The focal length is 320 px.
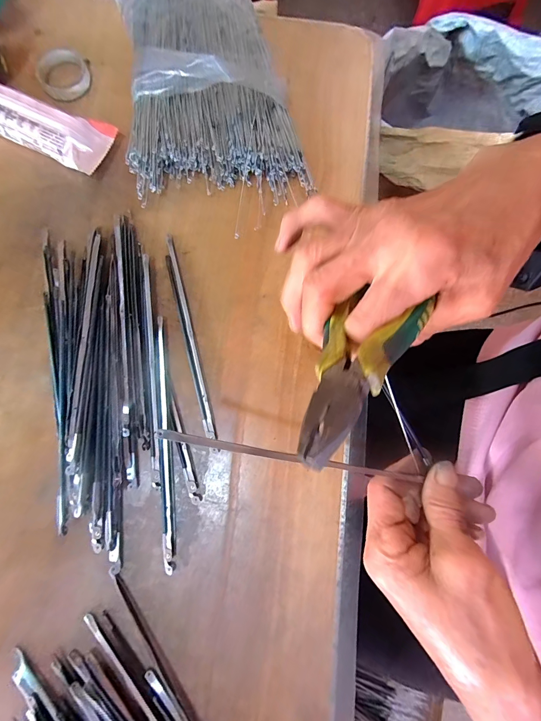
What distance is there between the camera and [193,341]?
0.262m

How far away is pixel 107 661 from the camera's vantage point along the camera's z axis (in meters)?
0.218

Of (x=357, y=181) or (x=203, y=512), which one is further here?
(x=357, y=181)

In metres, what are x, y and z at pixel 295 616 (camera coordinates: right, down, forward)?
(0.018, 0.185, 0.229)

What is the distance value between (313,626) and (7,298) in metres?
0.354

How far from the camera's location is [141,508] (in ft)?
0.788

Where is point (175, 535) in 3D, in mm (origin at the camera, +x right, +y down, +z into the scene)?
(-70, 130, 235)

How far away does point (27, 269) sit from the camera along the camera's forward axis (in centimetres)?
27.4

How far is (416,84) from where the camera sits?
556 millimetres

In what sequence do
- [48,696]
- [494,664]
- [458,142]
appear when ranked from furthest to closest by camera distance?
[458,142]
[48,696]
[494,664]

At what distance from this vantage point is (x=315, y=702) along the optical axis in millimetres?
221

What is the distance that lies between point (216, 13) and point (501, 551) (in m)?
0.534

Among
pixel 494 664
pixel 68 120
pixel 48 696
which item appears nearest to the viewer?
pixel 494 664

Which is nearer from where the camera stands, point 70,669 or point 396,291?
point 396,291

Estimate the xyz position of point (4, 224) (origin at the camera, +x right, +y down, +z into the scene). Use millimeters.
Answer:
(-232, -119, 276)

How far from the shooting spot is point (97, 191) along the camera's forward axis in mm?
286

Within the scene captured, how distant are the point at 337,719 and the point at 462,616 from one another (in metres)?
0.146

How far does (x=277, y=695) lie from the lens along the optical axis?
22.0 cm

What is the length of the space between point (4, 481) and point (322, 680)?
0.273 m

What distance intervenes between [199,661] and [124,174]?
394 millimetres

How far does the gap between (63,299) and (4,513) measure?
6.56 inches

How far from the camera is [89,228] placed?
278 millimetres
